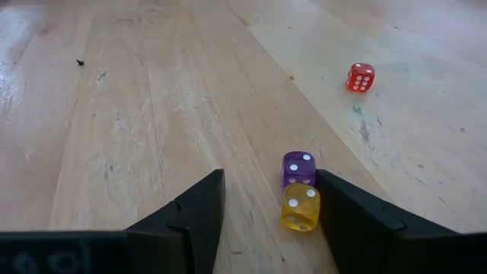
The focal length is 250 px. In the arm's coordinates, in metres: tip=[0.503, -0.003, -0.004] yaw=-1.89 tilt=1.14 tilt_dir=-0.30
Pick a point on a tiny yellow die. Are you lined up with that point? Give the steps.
Tiny yellow die: at (301, 207)
Where the gripper would land, going straight down: (268, 182)
Gap right in the image ≈ 0.010 m
Gap up in the image ≈ -0.019 m
Image right, in the arm's axes = (cos(yaw), sin(yaw)) = (cos(-1.89), sin(-1.89)) = (-0.314, -0.949)
Image up, in the arm's axes = (-sin(yaw), cos(yaw)) = (0.949, -0.314)
Move = gap right × image right + gap up × image up = 0.010 × (-0.314, -0.949) + (-0.019) × (0.949, -0.314) = (-0.021, -0.004) m
New position = tip + move = (0.503, -0.003) + (-0.021, -0.004) = (0.482, -0.007) m
Distance to move = √((-0.021)² + (-0.004)²) = 0.021 m
Lined up (within 0.02 m)? 0.021 ≥ 0.02, so no
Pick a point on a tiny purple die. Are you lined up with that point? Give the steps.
Tiny purple die: at (299, 167)
Where the gripper would land, going straight down: (268, 182)
Gap right in the image ≈ 0.013 m
Gap up in the image ≈ -0.001 m
Image right, in the arm's axes = (cos(yaw), sin(yaw)) = (cos(-1.89), sin(-1.89)) = (-0.314, -0.949)
Image up, in the arm's axes = (-sin(yaw), cos(yaw)) = (0.949, -0.314)
Move = gap right × image right + gap up × image up = 0.013 × (-0.314, -0.949) + (-0.001) × (0.949, -0.314) = (-0.005, -0.012) m
New position = tip + move = (0.503, -0.003) + (-0.005, -0.012) = (0.498, -0.015) m
Distance to move = √((-0.005)² + (-0.012)²) = 0.013 m
Lined up (within 0.02 m)? 0.013 < 0.02, so yes
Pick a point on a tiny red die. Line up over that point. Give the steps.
Tiny red die: at (360, 78)
Where the gripper would land, going straight down: (268, 182)
Gap right in the image ≈ 0.061 m
Gap up in the image ≈ 0.068 m
Image right, in the arm's axes = (cos(yaw), sin(yaw)) = (cos(-1.89), sin(-1.89)) = (-0.314, -0.949)
Image up, in the arm's axes = (-sin(yaw), cos(yaw)) = (0.949, -0.314)
Move = gap right × image right + gap up × image up = 0.061 × (-0.314, -0.949) + 0.068 × (0.949, -0.314) = (0.045, -0.079) m
New position = tip + move = (0.503, -0.003) + (0.045, -0.079) = (0.548, -0.082) m
Distance to move = √(0.045² + (-0.079)²) = 0.091 m
Lined up already (within 0.02 m)? 0.091 ≥ 0.02, so no
